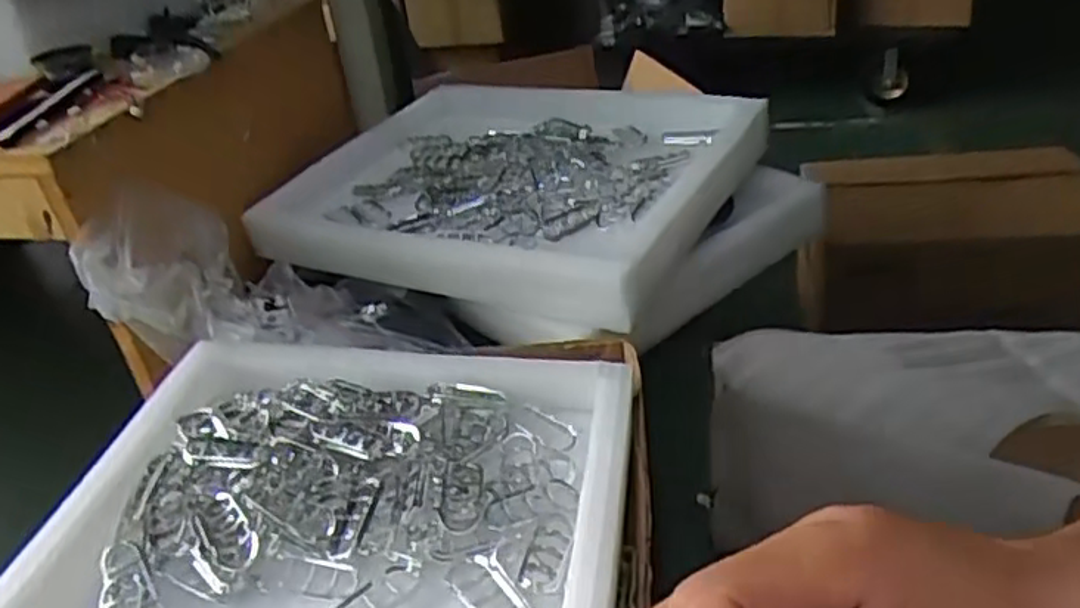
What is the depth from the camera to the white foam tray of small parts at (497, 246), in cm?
72.4
